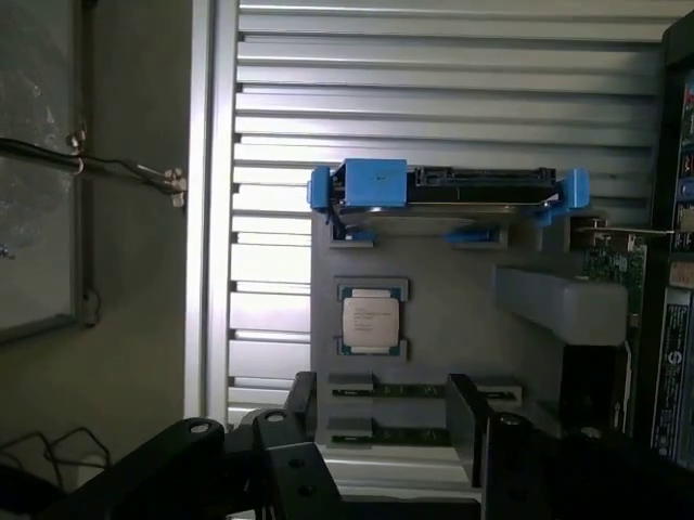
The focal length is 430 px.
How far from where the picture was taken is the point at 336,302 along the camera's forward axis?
0.335 metres

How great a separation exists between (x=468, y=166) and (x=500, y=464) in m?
0.284

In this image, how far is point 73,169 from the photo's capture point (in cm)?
50.9

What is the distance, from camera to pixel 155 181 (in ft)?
3.590

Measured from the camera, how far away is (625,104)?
328mm

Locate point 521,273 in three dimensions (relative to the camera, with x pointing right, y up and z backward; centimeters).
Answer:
(11.2, -0.5, -27.2)

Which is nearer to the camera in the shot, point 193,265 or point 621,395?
point 621,395

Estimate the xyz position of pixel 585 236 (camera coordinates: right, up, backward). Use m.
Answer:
(0.161, 0.019, -0.285)

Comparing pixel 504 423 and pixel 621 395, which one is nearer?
pixel 504 423

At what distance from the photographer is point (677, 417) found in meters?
0.319

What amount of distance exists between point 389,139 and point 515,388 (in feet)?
0.697

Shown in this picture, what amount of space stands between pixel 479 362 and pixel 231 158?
0.255 meters

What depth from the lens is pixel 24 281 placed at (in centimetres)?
104.2

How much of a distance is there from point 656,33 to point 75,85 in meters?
1.216

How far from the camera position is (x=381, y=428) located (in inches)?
13.30

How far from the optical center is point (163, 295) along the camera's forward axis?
1179 millimetres

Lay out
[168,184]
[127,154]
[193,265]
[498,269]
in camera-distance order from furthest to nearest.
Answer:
[127,154], [168,184], [193,265], [498,269]

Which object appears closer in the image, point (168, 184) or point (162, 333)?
point (168, 184)

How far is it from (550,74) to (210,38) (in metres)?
0.269

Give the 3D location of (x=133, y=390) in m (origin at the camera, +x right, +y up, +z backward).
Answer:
(-0.603, -0.357, -1.204)

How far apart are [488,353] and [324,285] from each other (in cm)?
13.9

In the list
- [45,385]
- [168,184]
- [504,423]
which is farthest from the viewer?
[45,385]

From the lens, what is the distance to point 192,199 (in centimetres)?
34.3
